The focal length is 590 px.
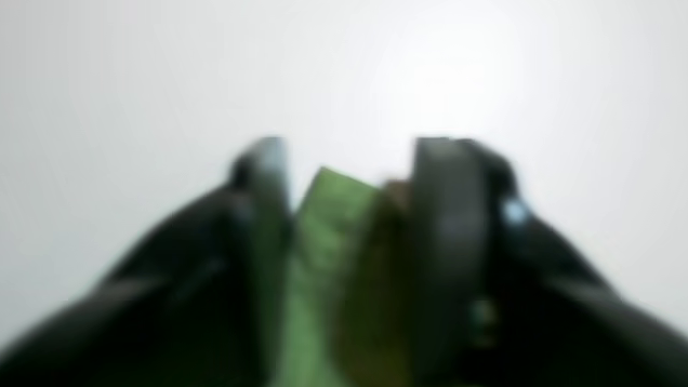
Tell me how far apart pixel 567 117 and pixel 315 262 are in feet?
0.211

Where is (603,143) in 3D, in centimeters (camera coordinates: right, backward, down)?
(5.7, -12.9, -1.1)

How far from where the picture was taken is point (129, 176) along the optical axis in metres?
0.123

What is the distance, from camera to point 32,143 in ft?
0.403

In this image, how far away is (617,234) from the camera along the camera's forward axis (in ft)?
0.410

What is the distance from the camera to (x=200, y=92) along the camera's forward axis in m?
0.127

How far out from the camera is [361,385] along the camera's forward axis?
11.2 centimetres

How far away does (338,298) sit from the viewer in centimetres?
11.5

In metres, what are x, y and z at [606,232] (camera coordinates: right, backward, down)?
(0.056, -0.125, 0.009)

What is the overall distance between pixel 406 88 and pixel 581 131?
0.131ft

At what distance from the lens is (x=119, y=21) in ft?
0.422

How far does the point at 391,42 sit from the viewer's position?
0.131 metres

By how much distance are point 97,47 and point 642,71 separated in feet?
0.394

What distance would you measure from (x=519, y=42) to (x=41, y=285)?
11.3 cm

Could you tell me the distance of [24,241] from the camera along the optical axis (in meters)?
0.119

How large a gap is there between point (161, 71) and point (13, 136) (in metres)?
0.033

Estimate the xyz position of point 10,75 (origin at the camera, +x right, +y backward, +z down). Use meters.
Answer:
(-0.070, -0.125, -0.025)

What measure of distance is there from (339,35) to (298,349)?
0.068 meters
